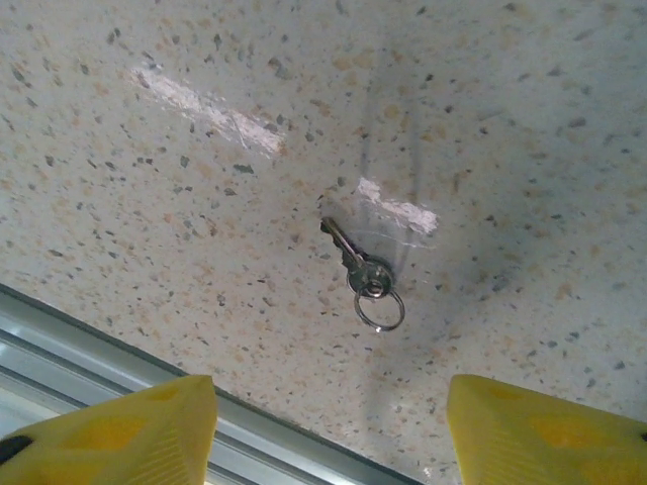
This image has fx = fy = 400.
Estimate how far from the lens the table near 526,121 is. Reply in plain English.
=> Depth: 8.9 cm.
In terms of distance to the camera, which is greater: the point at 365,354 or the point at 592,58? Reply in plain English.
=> I'd go with the point at 365,354.
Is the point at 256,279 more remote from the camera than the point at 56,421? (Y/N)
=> Y
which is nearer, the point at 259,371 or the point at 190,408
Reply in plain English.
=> It looks like the point at 190,408 is nearer.
